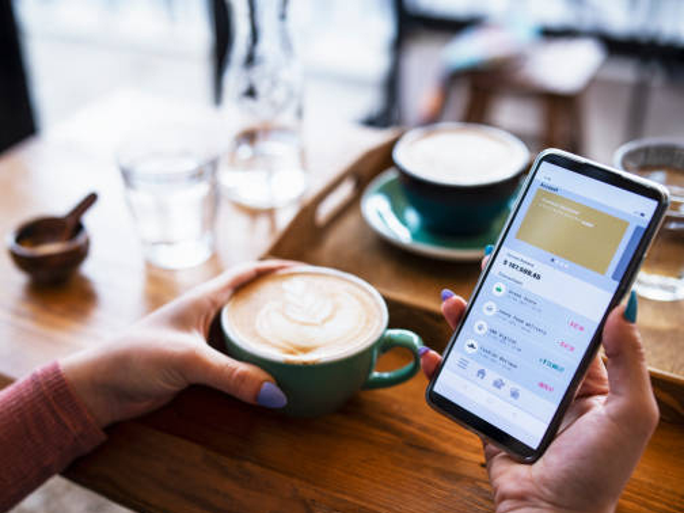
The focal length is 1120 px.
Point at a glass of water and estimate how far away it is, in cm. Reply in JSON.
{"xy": [171, 200], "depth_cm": 85.6}
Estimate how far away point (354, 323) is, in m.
0.698
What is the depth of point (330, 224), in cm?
88.6
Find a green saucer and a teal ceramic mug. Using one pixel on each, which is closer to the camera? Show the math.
Green saucer: at (413, 228), depth ≈ 83.7 cm
Teal ceramic mug: at (331, 369), depth ≈ 66.9 cm
Depths: 66.9 < 83.7
Answer: teal ceramic mug
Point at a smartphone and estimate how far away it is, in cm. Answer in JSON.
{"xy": [546, 301], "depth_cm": 63.6}
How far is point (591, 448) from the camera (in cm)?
59.0
